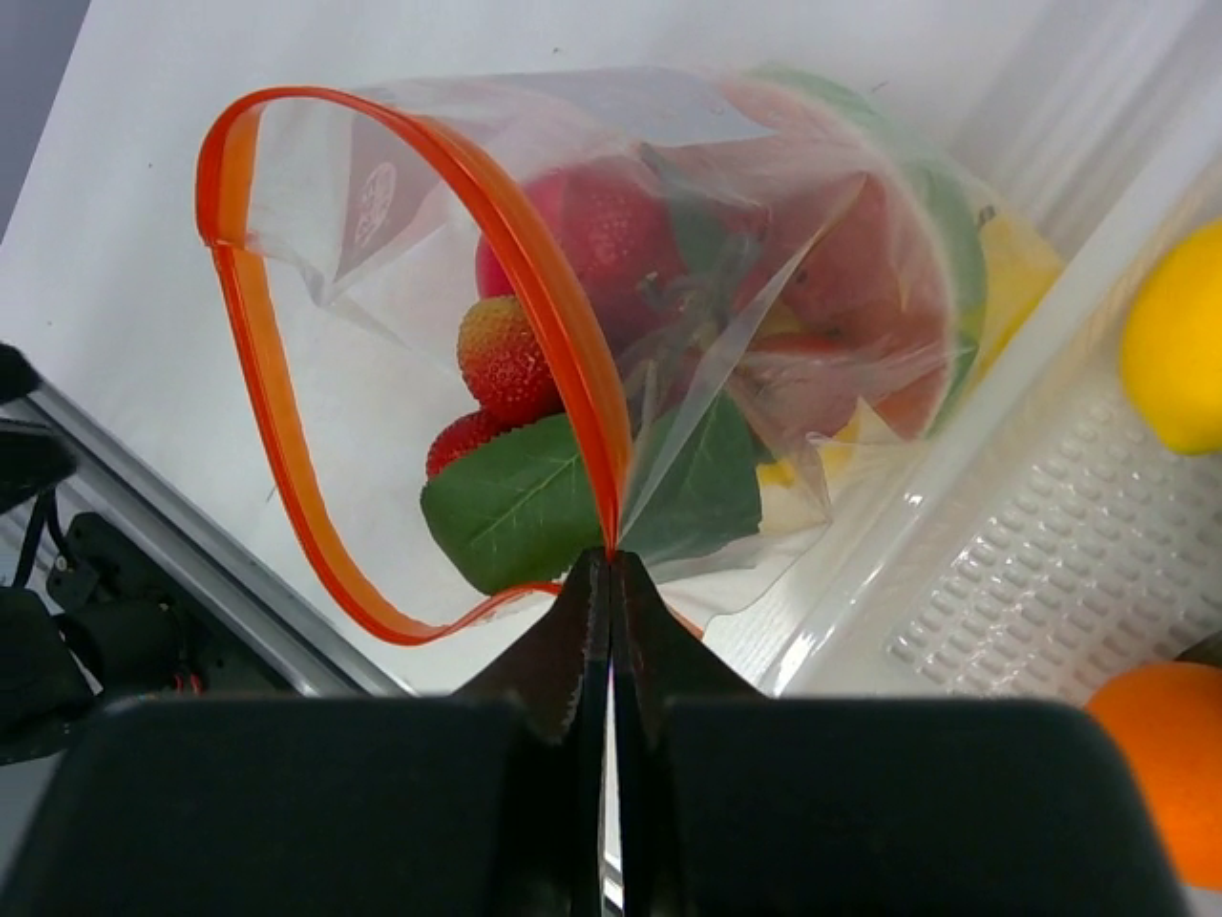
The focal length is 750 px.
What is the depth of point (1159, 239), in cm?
27.0
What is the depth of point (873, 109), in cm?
33.7
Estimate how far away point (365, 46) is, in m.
0.415
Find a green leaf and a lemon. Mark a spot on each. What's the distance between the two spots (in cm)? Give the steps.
Green leaf: pixel (510, 514), depth ≈ 17.9 cm
Lemon: pixel (1173, 329), depth ≈ 26.0 cm
Offset in the image plane ≈ 22.9 cm
Depth offset = 26.0 − 17.9 = 8.1 cm
Total distance = √(offset in the image plane² + depth offset²) = √(22.9² + 8.1²) = 24.3 cm
